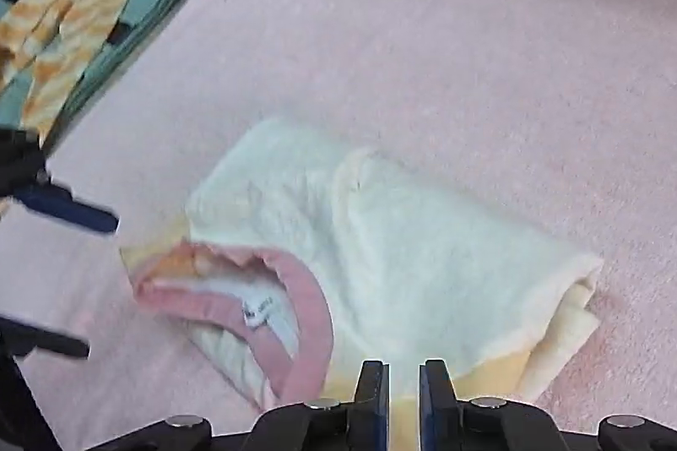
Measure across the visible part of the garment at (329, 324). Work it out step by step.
True size ≈ 14.7 cm
Opposite edges: (263, 406), (444, 187)
Size in the image = √((444 - 263)² + (406 - 187)²) = 284 px
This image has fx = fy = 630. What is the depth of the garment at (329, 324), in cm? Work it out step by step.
Distance = focal length × true size / size in the image = 630 × 14.7 / 284 = 32.6 cm
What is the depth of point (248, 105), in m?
0.456
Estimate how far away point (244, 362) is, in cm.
32.7
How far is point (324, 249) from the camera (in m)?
0.336
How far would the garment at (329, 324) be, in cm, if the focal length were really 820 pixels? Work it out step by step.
Distance = focal length × true size / size in the image = 820 × 14.7 / 284 = 42.4 cm
